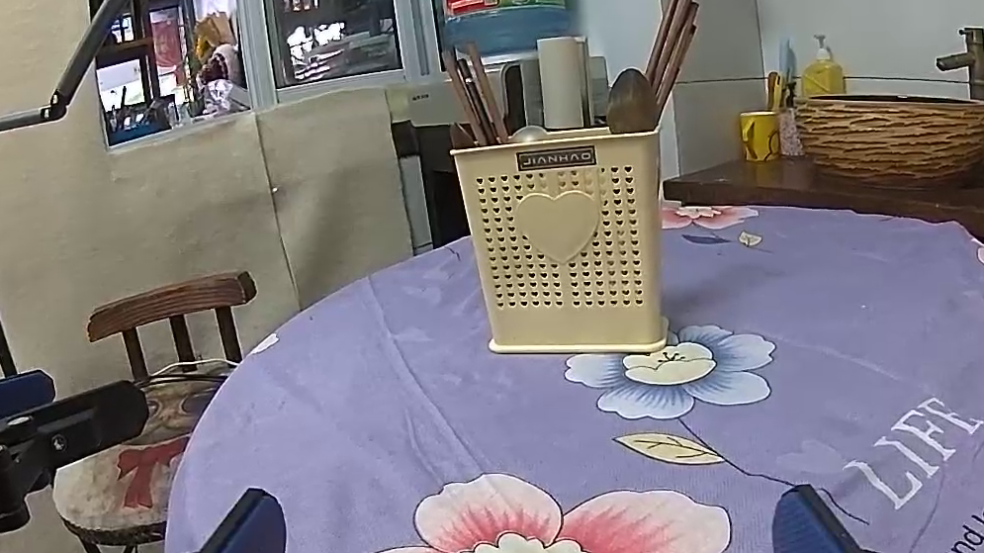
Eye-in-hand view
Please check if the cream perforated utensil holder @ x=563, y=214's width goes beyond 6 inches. No
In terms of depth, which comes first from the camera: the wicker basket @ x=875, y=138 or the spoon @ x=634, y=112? The spoon
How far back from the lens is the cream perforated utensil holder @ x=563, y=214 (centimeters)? Approx. 41 centimeters
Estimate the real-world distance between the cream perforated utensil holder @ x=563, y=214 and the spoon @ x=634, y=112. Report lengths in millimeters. Approx. 87 millimeters
